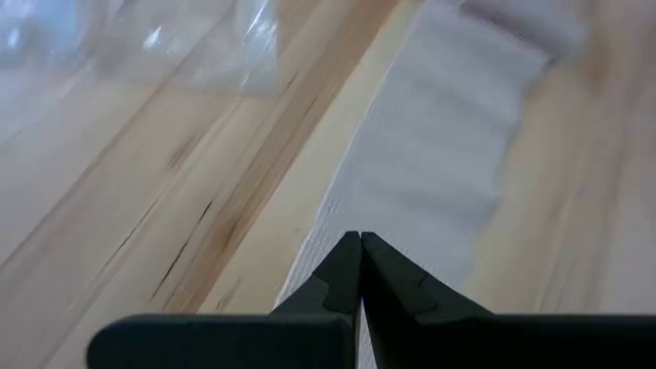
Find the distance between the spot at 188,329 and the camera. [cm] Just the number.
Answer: 3.4
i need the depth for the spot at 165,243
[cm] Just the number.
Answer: 18.0
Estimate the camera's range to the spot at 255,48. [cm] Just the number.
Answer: 21.8
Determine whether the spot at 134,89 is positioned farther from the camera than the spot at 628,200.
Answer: No.
